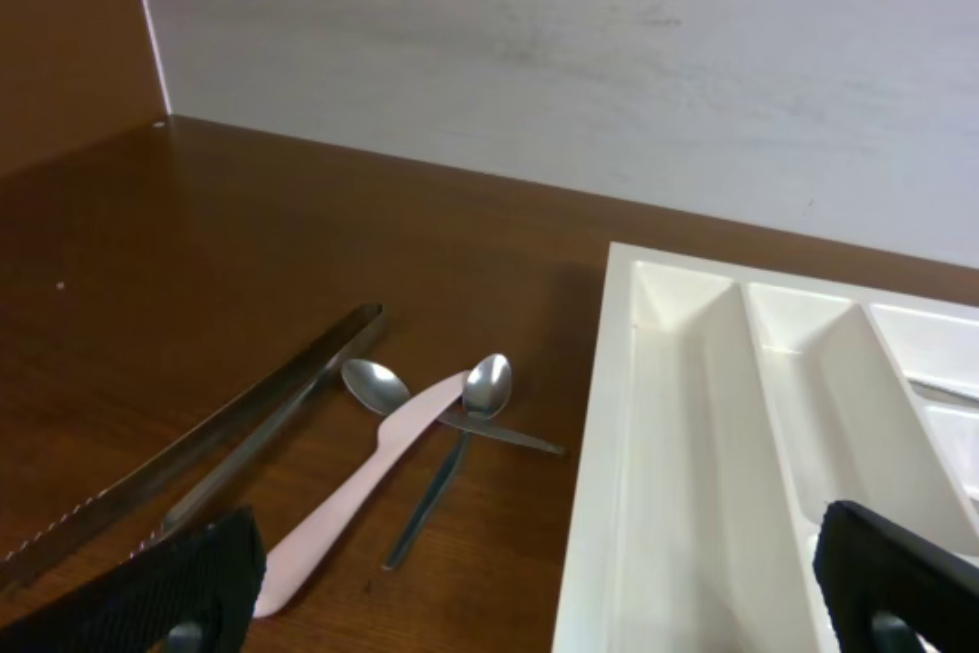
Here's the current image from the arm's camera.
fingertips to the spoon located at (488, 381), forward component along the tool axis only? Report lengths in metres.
About 0.213 m
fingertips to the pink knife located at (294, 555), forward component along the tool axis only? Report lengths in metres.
About 0.111 m
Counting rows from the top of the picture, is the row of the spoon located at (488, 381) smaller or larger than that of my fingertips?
Smaller
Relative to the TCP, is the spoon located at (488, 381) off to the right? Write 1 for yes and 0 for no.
0
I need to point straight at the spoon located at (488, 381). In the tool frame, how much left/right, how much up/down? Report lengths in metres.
Left: 0.031 m; down: 0.100 m
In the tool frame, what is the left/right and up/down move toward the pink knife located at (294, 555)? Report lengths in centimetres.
Left: 10.6 cm; down: 12.6 cm
